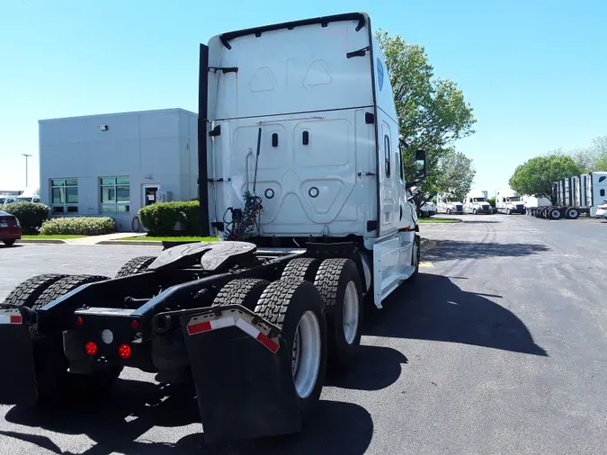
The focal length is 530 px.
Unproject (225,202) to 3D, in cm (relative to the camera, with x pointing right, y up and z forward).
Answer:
(-111, 35, 746)

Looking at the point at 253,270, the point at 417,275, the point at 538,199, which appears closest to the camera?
the point at 253,270

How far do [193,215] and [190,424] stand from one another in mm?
19507

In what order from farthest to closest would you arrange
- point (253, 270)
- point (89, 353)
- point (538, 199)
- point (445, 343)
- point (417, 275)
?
1. point (538, 199)
2. point (417, 275)
3. point (445, 343)
4. point (253, 270)
5. point (89, 353)

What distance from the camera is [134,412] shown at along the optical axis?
4180mm

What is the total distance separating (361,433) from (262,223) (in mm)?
4079

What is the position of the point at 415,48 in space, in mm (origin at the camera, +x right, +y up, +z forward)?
(4131, 6594, 19391)

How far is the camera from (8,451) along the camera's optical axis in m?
3.49

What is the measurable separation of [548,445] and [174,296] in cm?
276

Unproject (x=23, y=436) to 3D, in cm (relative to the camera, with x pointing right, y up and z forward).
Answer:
(-198, -148, 373)

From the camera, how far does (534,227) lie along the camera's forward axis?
105ft

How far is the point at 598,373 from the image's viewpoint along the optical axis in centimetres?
501

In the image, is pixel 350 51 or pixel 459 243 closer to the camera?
pixel 350 51

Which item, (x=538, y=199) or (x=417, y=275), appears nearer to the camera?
(x=417, y=275)

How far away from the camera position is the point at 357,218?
22.9ft

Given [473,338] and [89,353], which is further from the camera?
[473,338]

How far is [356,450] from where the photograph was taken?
3.47 metres

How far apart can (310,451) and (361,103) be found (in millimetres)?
4662

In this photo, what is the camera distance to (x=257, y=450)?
3482 millimetres

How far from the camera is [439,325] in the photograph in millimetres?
6930

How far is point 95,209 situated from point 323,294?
25.0 m

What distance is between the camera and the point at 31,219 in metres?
25.8

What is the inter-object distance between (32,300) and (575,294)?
28.0ft
